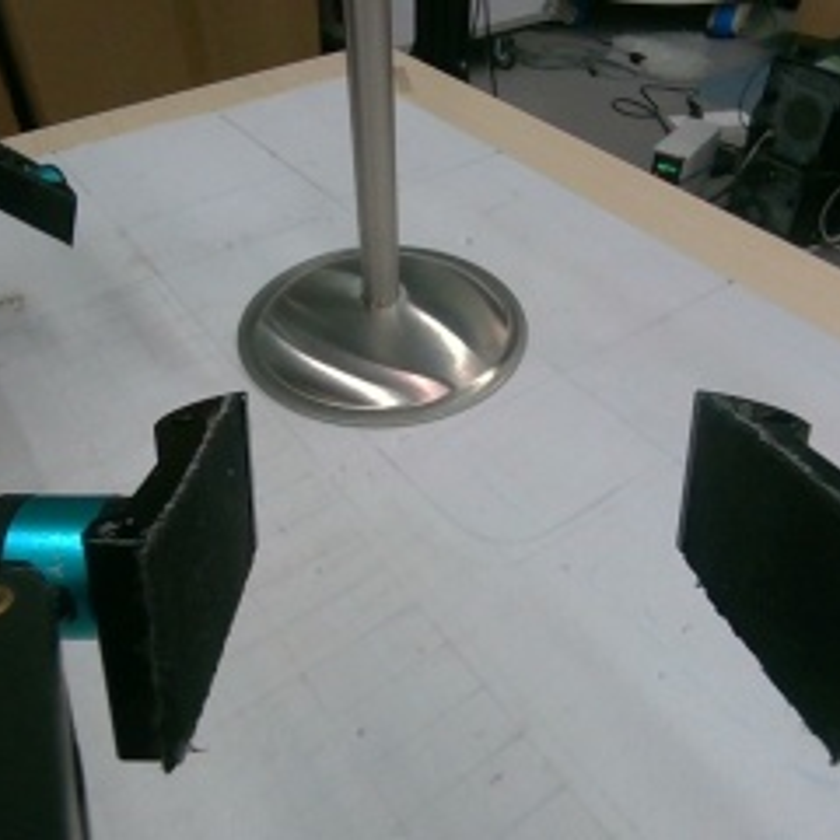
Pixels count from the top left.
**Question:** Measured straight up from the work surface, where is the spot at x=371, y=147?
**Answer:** 9.8 centimeters

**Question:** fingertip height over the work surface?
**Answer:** 16.2 centimeters

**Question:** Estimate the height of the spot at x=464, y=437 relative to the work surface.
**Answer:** 0.0 centimeters

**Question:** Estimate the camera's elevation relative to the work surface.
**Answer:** 24.7 centimeters

